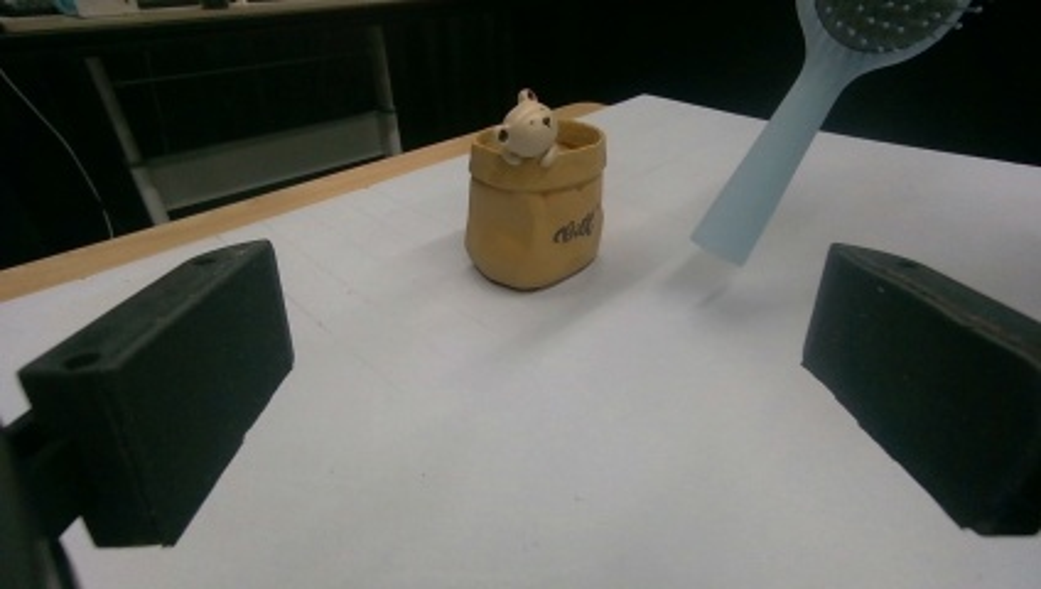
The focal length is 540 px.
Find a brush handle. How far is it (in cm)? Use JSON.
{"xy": [727, 231], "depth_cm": 27.7}
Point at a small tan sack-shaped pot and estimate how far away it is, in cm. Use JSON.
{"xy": [536, 212], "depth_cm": 28.1}
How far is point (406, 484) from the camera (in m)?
0.198
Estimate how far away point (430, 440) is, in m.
0.216
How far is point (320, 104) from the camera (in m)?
1.739
